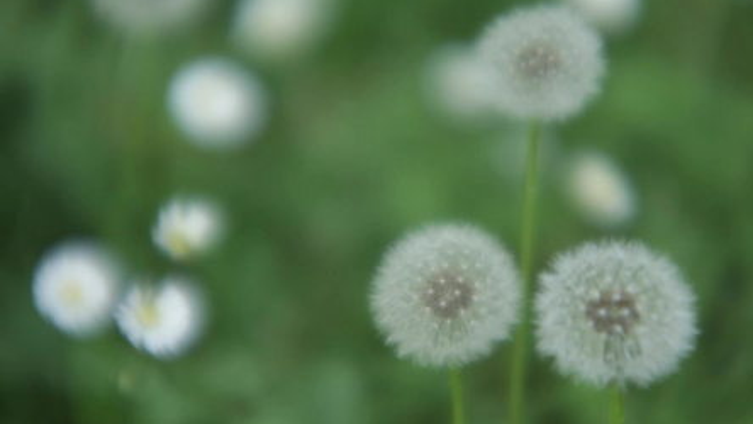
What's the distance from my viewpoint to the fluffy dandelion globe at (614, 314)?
41.6 centimeters
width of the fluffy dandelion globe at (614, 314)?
4.5 centimeters
